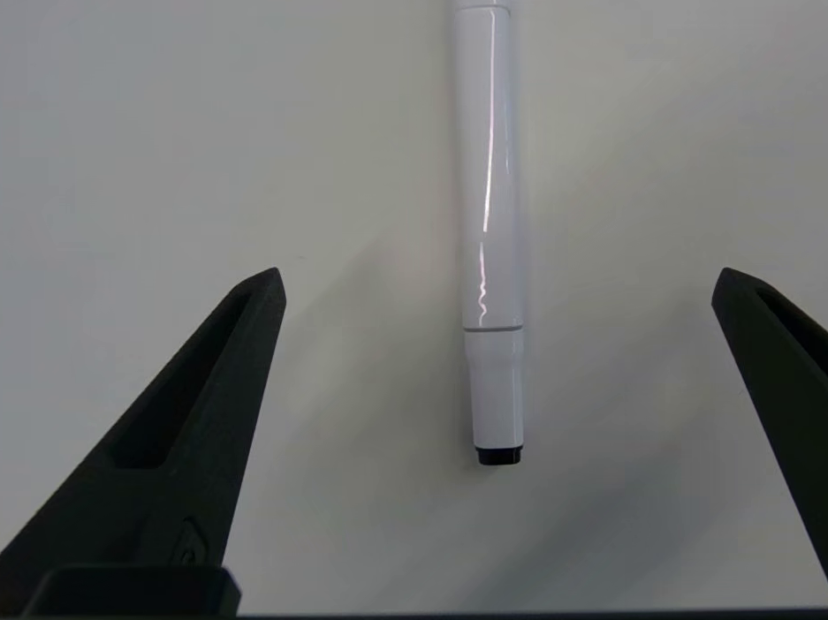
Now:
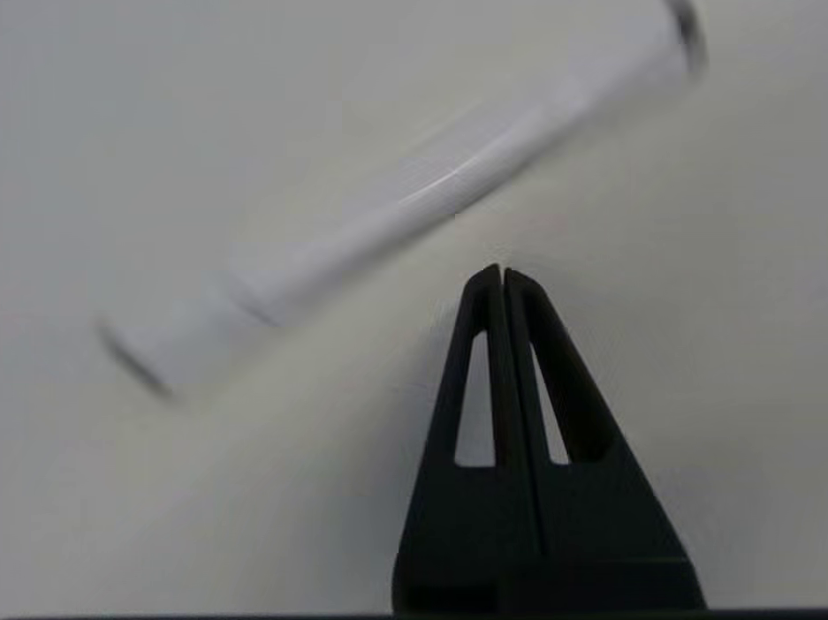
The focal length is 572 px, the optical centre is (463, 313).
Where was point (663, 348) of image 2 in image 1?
[666, 296]
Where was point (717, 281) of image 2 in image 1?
[714, 236]
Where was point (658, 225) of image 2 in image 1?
[662, 187]
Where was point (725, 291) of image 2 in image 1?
[721, 245]
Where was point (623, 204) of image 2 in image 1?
[631, 168]
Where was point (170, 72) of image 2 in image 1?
[228, 49]
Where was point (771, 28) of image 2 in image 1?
[762, 14]
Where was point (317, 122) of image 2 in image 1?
[360, 94]
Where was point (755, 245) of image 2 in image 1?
[747, 204]
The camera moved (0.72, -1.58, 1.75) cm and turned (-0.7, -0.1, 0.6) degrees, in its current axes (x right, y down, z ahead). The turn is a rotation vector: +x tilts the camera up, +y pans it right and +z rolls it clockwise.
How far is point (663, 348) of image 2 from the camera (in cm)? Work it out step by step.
Same point in image 1: (666, 296)
Lens distortion: small
With the camera's turn undone = (666, 296) rotated by (0.7, 0.1, -0.6) degrees = (667, 287)
Parallax in y = 287 − 348 = -61 px
Pixels from centre = 287 − 313 = -26 px
Depth = (focal length × move down − pixels from centre × move ahead) ÷ parallax = (572 × (-1.58) − (-26) × 1.75) ÷ (-61) = (-903.76 − (-45.5)) ÷ (-61) = -858.26 ÷ (-61) = 14.1 cm
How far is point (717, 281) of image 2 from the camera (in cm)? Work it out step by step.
Same point in image 1: (714, 236)
Lens distortion: small
With the camera's turn undone = (714, 236) rotated by (0.7, 0.1, -0.6) degrees = (715, 226)
Parallax in y = 226 − 281 = -55 px
Pixels from centre = 226 − 313 = -87 px
Depth = (focal length × move down − pixels from centre × move ahead) ÷ parallax = (572 × (-1.58) − (-87) × 1.75) ÷ (-55) = (-903.76 − (-152.25)) ÷ (-55) = -751.51 ÷ (-55) = 13.7 cm
